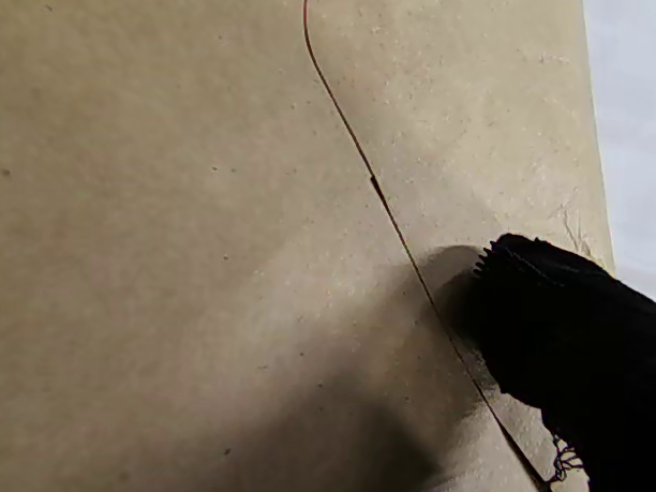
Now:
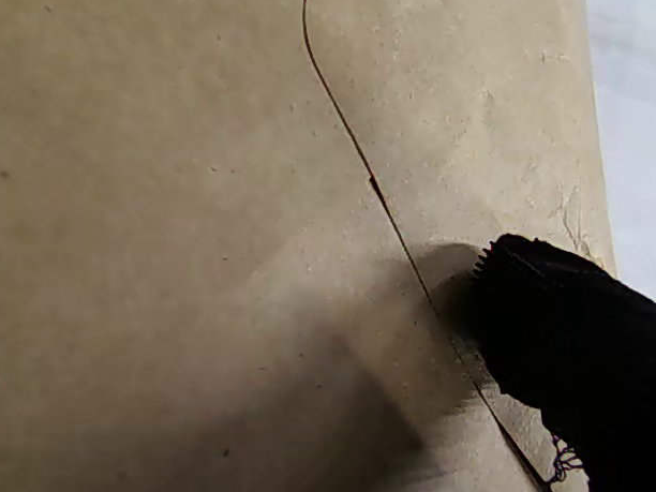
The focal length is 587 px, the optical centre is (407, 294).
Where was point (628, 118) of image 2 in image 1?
out of view
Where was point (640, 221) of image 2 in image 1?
out of view
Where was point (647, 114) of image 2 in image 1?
out of view
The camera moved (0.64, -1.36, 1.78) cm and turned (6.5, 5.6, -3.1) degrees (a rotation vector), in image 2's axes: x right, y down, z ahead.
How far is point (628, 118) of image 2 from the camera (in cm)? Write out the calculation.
Same point in image 1: out of view, so can't triangulate
Depth ≈ 57.3 cm
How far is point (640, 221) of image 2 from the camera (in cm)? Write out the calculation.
Same point in image 1: out of view, so can't triangulate
Depth ≈ 56.1 cm
